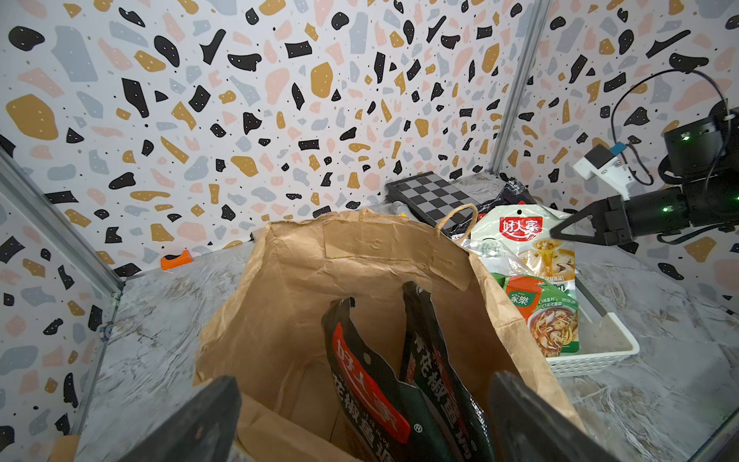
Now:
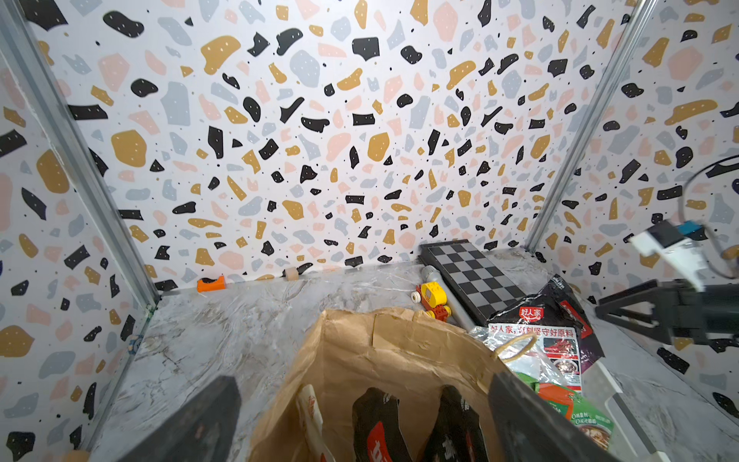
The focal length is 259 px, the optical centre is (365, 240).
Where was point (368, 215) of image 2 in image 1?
[327, 160]
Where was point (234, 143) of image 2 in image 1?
[158, 96]
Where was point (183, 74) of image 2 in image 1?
[70, 15]
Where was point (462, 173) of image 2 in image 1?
[416, 100]
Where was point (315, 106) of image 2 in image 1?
[240, 39]
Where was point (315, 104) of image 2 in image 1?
[239, 36]
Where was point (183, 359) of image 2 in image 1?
[158, 333]
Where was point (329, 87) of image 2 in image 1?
[251, 12]
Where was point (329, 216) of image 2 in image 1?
[286, 167]
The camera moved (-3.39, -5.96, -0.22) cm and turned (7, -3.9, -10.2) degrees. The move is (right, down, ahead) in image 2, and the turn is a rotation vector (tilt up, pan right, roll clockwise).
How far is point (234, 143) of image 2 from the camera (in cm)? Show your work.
Match in image 1: (158, 96)
Lens distortion: small, but non-square pixels can throw off triangulation
Estimated depth ≈ 52.4 cm
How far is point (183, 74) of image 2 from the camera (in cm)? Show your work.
Match in image 1: (70, 15)
Lens distortion: small, but non-square pixels can throw off triangulation
Estimated depth ≈ 44.6 cm
